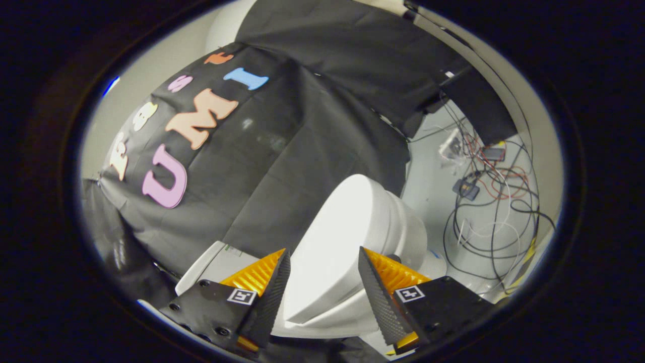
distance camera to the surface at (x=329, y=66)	28.6 inches
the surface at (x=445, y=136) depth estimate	22.1 inches
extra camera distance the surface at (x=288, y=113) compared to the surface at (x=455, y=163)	10.4 inches
